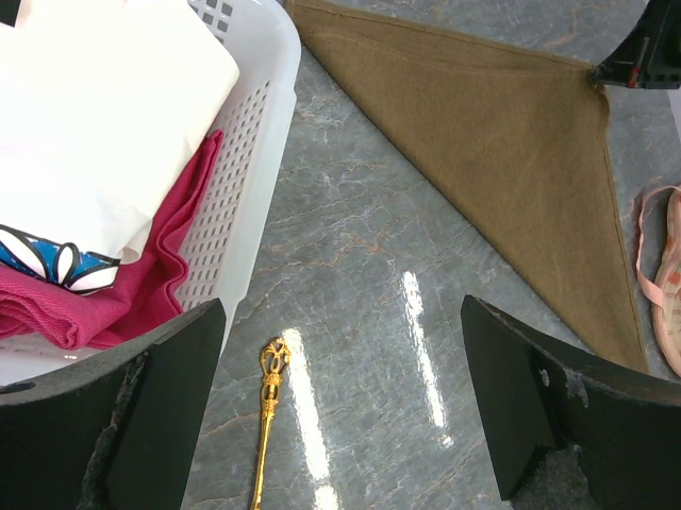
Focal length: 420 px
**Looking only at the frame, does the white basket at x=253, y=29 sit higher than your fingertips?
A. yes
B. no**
A

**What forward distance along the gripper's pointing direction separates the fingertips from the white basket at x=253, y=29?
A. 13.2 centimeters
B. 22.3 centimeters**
B

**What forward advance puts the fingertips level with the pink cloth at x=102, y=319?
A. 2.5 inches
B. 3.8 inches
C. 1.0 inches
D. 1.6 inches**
D

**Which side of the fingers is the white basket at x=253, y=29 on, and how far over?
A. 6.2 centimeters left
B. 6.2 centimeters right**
A

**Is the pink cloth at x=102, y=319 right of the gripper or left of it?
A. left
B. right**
A

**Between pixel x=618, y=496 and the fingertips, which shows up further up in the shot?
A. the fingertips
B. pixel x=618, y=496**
A

